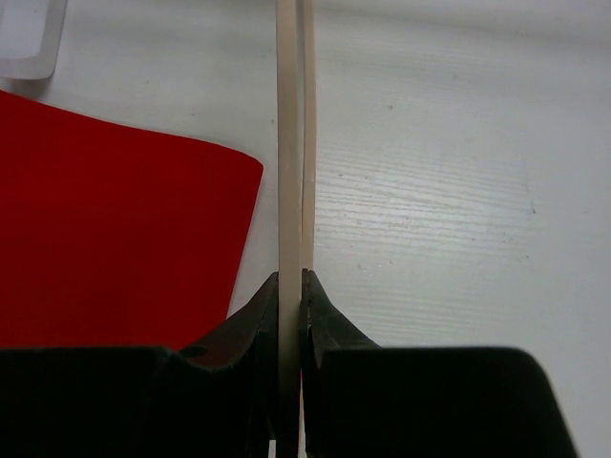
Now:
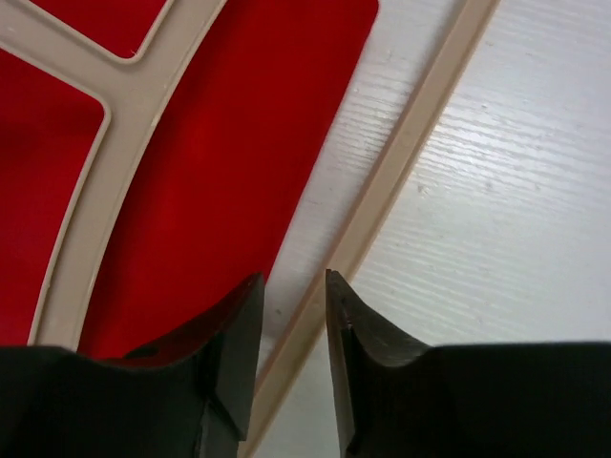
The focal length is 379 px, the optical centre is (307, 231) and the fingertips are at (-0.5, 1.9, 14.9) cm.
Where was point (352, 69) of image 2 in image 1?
[254, 203]
